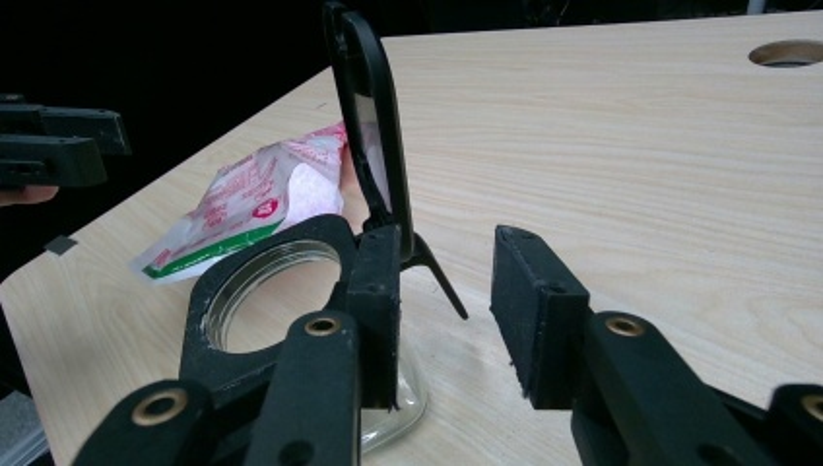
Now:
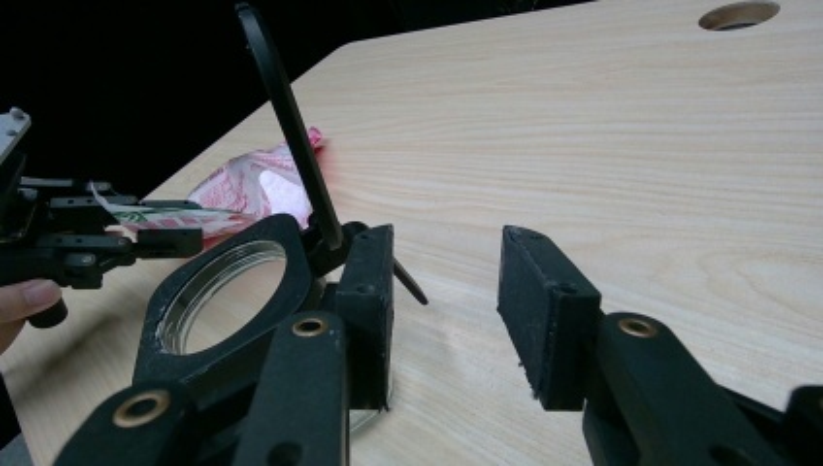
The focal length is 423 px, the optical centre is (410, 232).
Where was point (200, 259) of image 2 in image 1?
[246, 252]
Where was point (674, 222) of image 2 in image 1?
[722, 260]
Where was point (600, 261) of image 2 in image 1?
[644, 292]
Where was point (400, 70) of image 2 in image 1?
[434, 72]
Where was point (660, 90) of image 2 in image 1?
[708, 122]
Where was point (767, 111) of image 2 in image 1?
[822, 156]
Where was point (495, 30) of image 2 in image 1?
[534, 41]
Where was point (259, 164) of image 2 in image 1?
[294, 154]
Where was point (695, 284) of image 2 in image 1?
[744, 327]
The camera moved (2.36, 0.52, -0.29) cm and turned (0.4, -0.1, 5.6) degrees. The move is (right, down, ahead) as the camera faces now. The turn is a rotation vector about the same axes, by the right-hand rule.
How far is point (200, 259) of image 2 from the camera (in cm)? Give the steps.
Same point in image 1: (246, 252)
Lens distortion: small
Without the rotation = (246, 252) rotated by (-0.4, 0.1, -5.6) degrees = (250, 271)
Shift in x = 250 - 200 = 50 px
Pixels from centre = 250 - 410 = -160 px
Depth = (focal length * move right - pixels from centre * move ahead) / shift = (423 * 2.36 - (-160) * (-0.29)) / 50 = (998.28 - 46.4) / 50 = 951.88 / 50 = 19.0 cm
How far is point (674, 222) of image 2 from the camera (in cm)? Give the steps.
Same point in image 1: (722, 260)
Lens distortion: small
Without the rotation = (722, 260) rotated by (-0.4, 0.1, -5.6) degrees = (725, 232)
Shift in x = 725 - 674 = 51 px
Pixels from centre = 725 - 410 = 315 px
Depth = (focal length * move right - pixels from centre * move ahead) / shift = (423 * 2.36 - 315 * (-0.29)) / 51 = (998.28 - (-91.35)) / 51 = 1089.63 / 51 = 21.4 cm
